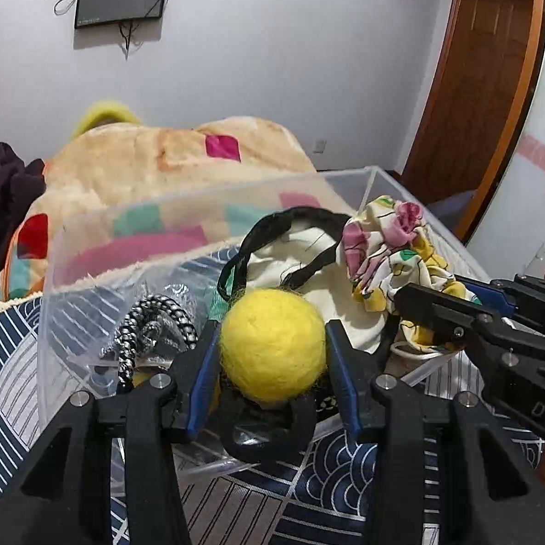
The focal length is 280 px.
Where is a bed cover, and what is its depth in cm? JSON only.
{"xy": [325, 491], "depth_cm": 11.8}
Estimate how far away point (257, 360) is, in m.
0.092
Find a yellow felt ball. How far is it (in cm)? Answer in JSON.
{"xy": [271, 336], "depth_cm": 9.5}
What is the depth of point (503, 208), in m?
0.946
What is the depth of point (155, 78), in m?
1.036
